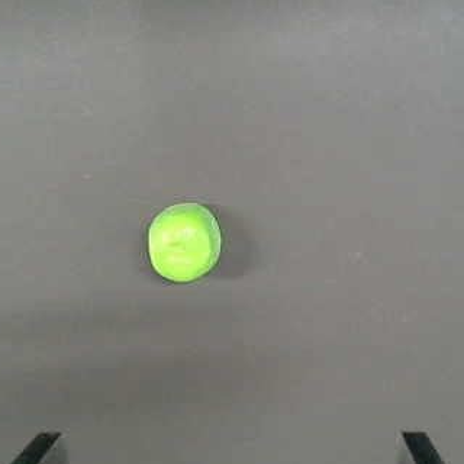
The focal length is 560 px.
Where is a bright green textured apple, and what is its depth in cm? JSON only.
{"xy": [186, 238], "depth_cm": 51.2}
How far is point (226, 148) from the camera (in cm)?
56.9
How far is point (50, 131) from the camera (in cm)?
56.8
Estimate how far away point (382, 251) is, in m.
0.589
